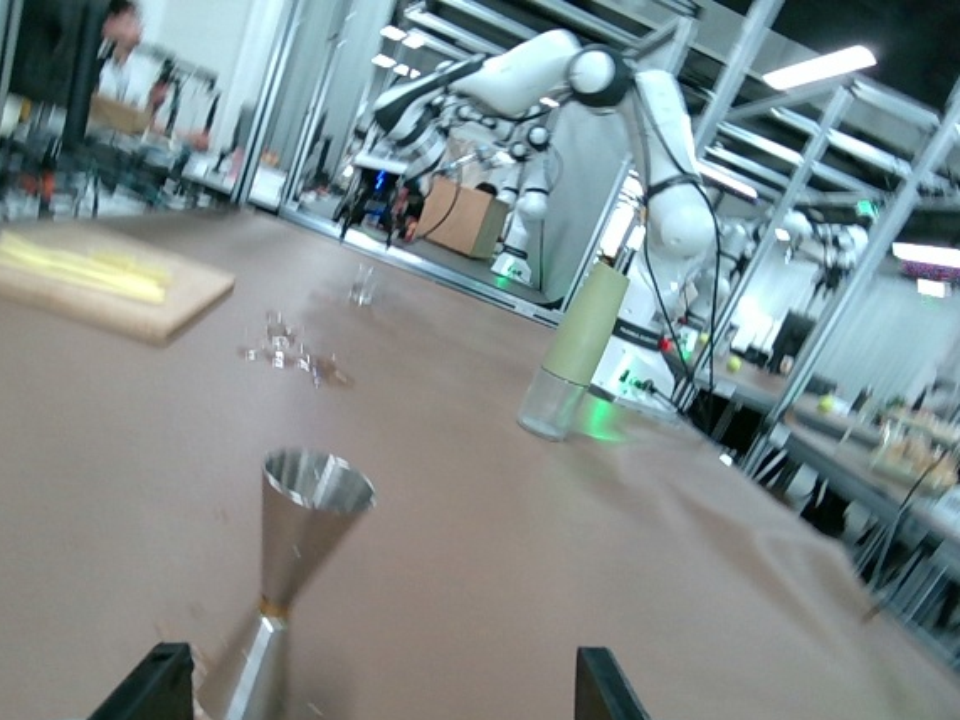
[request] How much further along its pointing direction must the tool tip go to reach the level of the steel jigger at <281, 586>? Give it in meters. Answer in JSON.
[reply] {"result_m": 0.108}
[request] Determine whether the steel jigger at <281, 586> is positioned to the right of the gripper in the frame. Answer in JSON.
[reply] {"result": false}
